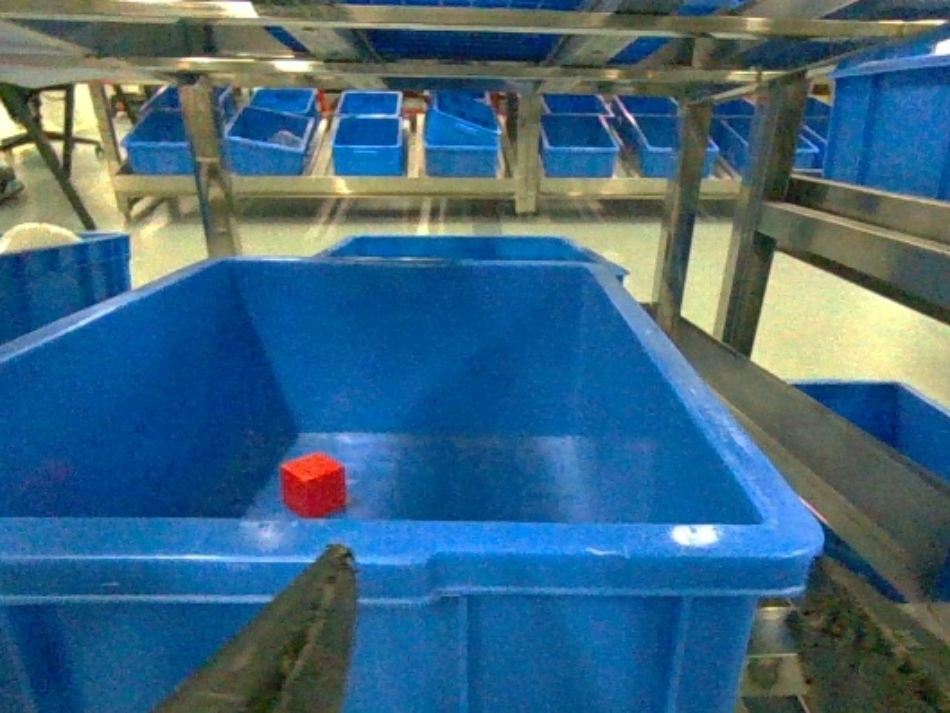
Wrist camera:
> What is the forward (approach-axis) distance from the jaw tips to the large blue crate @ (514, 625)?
In the gripper's forward direction, the gap from the tips to the large blue crate @ (514, 625) measures 8.0 cm.
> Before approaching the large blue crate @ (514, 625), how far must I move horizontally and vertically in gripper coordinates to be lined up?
The in-plane displacement from the gripper axis to the large blue crate @ (514, 625) amounts to 0.9 cm to the left and 9.5 cm down.
